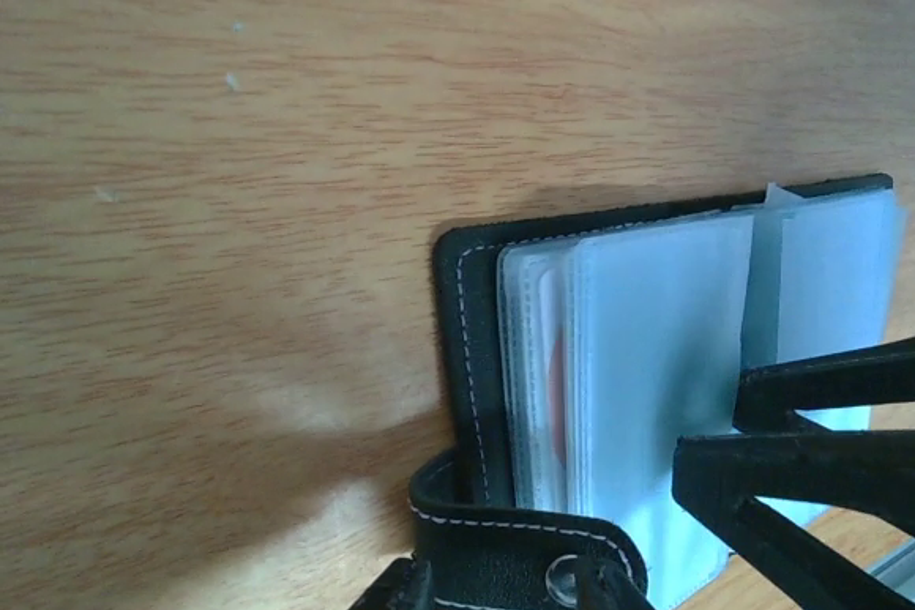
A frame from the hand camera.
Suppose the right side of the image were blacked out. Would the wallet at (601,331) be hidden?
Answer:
yes
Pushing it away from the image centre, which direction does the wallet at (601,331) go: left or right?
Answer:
right
